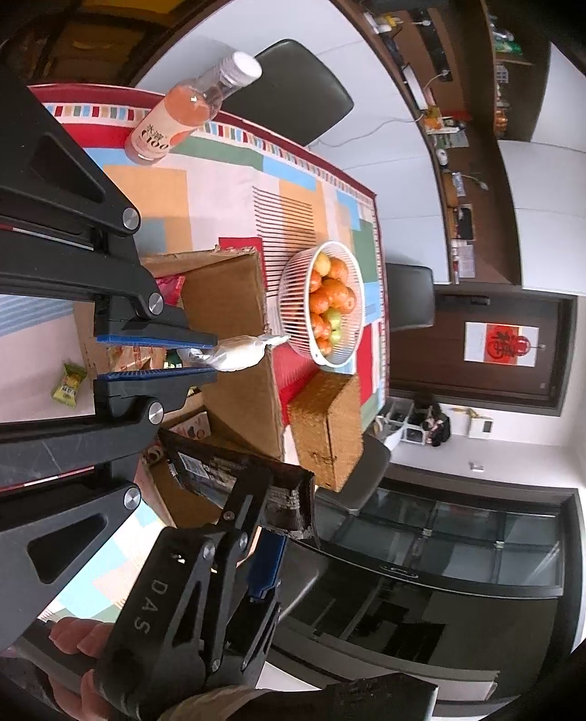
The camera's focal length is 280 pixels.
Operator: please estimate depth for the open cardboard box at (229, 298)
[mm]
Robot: 270
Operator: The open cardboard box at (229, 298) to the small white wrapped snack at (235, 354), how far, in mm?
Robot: 161
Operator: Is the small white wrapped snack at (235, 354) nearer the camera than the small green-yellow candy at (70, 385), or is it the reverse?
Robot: small white wrapped snack
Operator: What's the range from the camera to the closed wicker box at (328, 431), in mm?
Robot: 513
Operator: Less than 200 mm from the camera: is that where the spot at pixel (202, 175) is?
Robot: no
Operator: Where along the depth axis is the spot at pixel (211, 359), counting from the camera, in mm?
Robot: 118
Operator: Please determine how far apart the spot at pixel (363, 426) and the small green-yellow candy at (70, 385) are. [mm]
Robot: 911
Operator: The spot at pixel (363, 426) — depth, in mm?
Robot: 943
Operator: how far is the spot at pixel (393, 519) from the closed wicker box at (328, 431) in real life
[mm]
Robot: 1403
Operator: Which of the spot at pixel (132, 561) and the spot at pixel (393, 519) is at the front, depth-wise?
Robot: spot at pixel (132, 561)
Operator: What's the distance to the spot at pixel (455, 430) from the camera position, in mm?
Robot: 1962
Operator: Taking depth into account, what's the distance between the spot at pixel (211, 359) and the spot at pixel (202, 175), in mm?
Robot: 359
